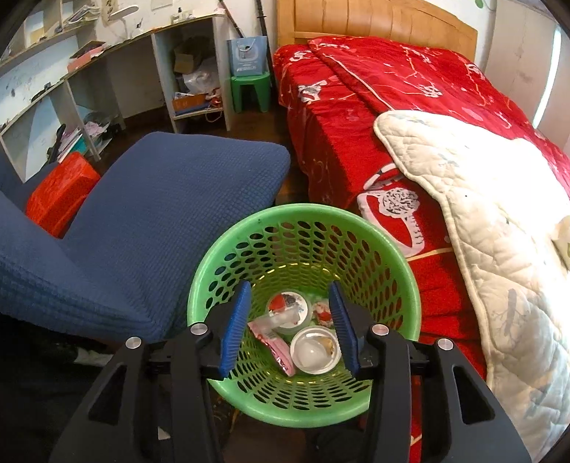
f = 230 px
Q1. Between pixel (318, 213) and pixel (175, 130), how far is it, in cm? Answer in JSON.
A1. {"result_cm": 134.2}

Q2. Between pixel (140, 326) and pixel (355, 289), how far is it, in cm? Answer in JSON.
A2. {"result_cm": 32.4}

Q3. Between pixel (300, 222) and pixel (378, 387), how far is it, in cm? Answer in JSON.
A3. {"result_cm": 27.6}

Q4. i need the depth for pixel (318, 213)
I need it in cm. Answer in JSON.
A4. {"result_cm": 29.8}

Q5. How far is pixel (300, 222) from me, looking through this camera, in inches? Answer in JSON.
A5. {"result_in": 12.6}

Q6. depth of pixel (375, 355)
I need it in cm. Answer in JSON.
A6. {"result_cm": 6.6}

